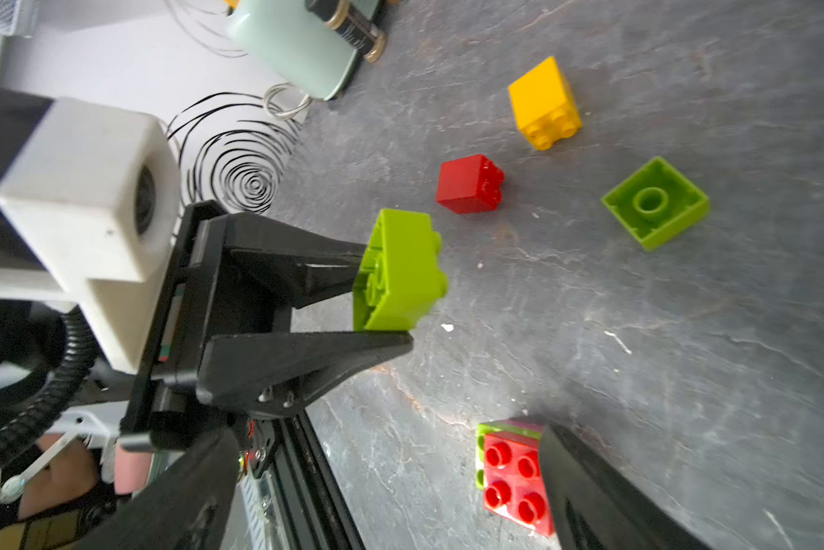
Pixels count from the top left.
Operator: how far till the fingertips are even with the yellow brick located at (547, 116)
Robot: 169 millimeters more.
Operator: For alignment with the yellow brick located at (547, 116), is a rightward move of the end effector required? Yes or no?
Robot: yes
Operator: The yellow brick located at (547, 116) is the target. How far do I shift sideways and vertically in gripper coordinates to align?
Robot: Go 103 millimeters to the right and 70 millimeters up.
